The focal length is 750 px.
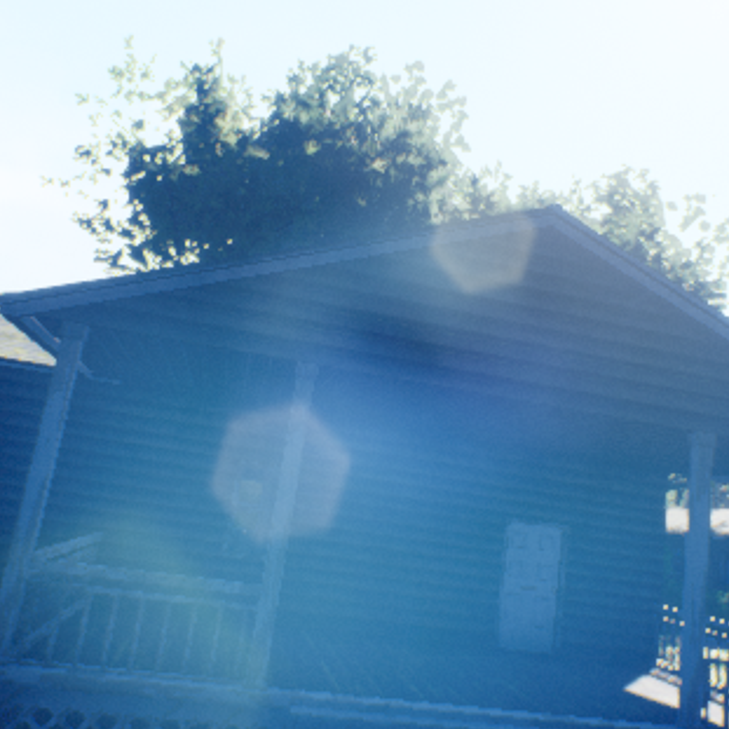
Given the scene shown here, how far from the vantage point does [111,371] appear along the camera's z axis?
1138 cm

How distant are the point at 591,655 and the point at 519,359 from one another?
7420 mm

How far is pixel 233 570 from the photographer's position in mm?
12745

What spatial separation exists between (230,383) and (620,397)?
209 inches

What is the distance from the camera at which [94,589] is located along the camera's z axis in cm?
776

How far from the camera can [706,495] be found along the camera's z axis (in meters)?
9.06

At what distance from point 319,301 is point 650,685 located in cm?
808

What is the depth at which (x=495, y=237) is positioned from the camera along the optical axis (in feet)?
30.0

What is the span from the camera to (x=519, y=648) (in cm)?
1337

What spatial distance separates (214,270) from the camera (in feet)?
26.0

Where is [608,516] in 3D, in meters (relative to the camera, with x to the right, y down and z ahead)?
(4.62, 2.86, 14.07)

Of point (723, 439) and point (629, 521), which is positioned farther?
point (629, 521)

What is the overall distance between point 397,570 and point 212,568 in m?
3.15

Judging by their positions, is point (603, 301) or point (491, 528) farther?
point (491, 528)

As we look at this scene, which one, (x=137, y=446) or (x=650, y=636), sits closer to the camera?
(x=137, y=446)

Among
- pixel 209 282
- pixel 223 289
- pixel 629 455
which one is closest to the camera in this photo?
pixel 209 282

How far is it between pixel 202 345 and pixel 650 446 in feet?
22.2

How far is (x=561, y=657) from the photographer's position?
43.3 ft

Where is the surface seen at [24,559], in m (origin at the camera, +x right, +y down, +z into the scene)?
(-3.35, 1.92, 7.65)

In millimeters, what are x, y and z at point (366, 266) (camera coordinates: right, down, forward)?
(40, -1163, 8777)

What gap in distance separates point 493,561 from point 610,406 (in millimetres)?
5480

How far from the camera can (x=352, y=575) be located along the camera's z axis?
13071mm

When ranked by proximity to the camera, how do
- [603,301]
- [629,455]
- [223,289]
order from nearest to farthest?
1. [223,289]
2. [603,301]
3. [629,455]
